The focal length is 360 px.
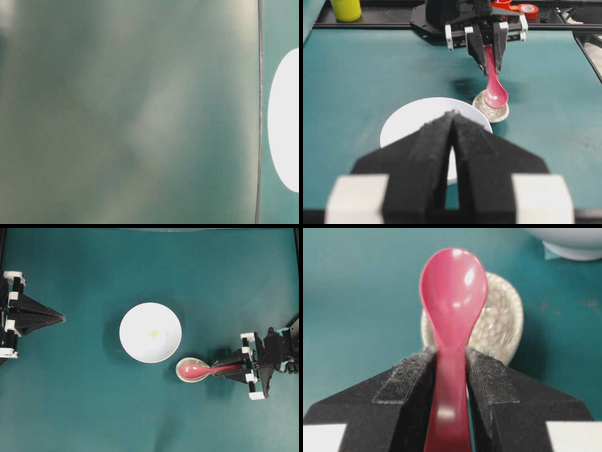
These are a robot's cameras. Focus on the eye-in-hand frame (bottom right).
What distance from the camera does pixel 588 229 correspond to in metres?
0.210

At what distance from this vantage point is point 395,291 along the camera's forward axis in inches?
11.40

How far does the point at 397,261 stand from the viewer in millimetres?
313

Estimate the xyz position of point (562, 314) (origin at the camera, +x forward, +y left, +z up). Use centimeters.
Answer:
(25.0, -7.7, 1.8)

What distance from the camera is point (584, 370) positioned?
220 mm

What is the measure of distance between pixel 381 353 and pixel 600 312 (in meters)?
0.154

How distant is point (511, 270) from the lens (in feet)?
0.933

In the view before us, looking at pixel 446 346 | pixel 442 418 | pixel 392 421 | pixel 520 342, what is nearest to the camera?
pixel 392 421

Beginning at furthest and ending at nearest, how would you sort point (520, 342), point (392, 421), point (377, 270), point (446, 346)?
point (377, 270)
point (520, 342)
point (446, 346)
point (392, 421)

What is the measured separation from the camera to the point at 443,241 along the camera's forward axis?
320 millimetres

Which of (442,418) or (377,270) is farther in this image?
(377,270)

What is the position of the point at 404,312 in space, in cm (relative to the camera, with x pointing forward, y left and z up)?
(27.5, 3.7, 2.1)

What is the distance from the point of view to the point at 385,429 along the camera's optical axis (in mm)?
79

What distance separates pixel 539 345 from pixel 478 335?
4.1cm

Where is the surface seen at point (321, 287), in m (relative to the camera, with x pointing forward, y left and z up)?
(0.308, 0.111, 0.044)

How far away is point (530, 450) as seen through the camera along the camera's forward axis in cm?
7.5

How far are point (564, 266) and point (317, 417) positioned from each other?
242 mm

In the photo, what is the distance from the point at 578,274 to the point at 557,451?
221mm

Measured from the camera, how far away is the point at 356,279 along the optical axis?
307mm

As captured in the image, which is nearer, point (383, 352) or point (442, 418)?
point (442, 418)

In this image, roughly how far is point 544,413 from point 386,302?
0.220 metres

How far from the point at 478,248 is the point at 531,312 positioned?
0.280 feet

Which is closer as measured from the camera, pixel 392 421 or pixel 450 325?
pixel 392 421
